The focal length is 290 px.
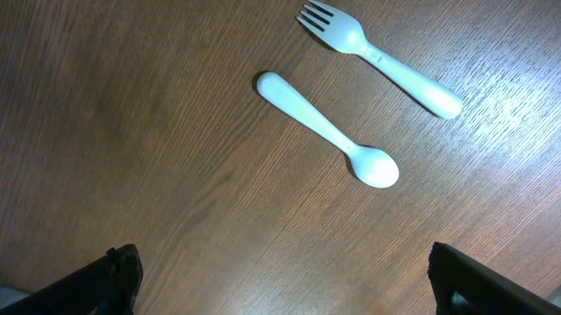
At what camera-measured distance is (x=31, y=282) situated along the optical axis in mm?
321

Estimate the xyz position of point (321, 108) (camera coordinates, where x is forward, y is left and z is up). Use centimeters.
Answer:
(25.0, -3.8, 4.2)

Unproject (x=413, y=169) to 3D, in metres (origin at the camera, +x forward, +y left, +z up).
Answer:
(0.269, -0.128, -0.012)

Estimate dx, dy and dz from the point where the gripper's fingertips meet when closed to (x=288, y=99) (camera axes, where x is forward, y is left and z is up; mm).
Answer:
(145, -9, 83)

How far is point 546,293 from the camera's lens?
0.32 m

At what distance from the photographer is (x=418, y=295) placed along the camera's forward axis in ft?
1.06

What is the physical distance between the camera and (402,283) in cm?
31.7

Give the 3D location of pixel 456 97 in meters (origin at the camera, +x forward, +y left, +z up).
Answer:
(0.238, -0.150, 0.050)

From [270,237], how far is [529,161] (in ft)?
0.85

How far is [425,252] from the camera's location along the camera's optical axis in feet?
0.99

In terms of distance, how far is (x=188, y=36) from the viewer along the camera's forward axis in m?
0.23

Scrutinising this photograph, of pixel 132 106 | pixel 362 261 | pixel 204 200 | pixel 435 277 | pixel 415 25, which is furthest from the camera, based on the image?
pixel 362 261

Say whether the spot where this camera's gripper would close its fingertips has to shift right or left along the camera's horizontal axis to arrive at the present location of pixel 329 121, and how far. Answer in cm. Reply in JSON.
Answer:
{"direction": "right", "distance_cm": 4.6}

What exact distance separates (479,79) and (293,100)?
0.16m

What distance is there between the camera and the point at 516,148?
26.1 centimetres

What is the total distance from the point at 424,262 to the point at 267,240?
0.564ft

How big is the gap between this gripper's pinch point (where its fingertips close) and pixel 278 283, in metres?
0.25

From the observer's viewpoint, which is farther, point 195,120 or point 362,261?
point 362,261

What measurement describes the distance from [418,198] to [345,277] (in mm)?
119

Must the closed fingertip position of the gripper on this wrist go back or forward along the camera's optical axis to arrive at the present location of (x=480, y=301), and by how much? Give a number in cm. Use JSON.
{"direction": "back", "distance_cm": 2.8}

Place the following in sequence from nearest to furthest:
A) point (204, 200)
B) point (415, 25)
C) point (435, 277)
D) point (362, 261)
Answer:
1. point (435, 277)
2. point (415, 25)
3. point (204, 200)
4. point (362, 261)

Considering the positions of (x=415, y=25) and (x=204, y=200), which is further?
(x=204, y=200)

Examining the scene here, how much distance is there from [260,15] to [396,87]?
0.421ft

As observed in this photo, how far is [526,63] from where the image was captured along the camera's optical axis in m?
0.23

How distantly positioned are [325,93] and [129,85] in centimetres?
17.0

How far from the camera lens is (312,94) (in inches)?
9.66

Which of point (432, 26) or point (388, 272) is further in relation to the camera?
point (388, 272)
